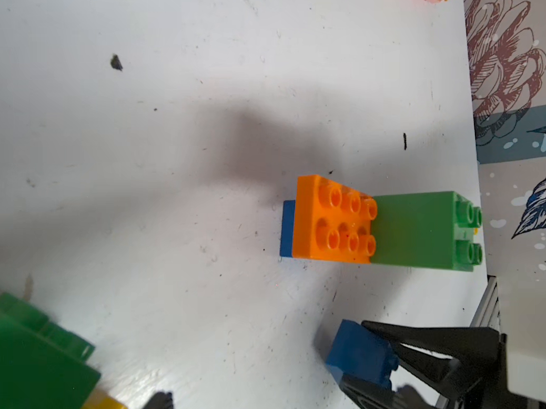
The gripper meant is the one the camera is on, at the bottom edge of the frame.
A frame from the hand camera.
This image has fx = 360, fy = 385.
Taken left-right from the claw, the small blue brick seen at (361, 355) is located 0.05 metres right.
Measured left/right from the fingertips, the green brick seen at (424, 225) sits 0.06 metres right.
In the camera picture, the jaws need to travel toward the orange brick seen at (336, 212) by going up.
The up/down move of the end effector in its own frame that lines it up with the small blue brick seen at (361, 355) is 0.10 metres down.
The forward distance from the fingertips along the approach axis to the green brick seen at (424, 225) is 0.07 metres.
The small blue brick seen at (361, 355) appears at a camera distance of 0.23 metres.
